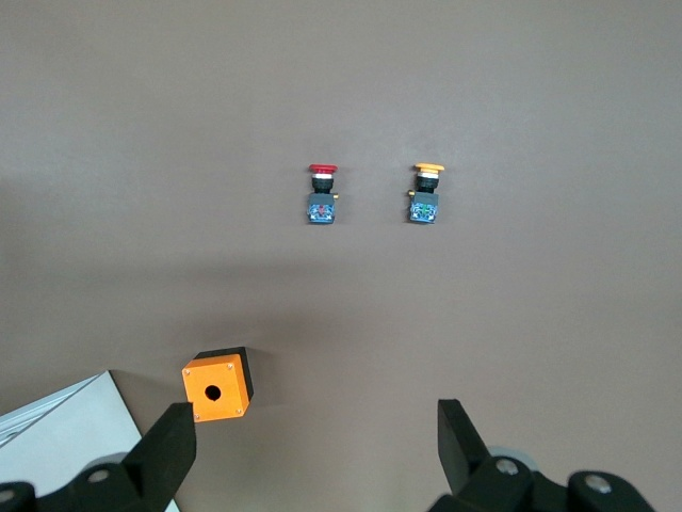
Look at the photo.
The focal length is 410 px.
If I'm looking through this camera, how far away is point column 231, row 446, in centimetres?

63.2 centimetres.

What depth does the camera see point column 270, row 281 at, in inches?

23.4 inches.

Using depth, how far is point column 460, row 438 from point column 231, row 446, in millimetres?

600 millimetres.

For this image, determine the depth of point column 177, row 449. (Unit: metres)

0.133 metres.

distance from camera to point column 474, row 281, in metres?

0.588 metres.

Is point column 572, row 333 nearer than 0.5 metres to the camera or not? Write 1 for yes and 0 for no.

0

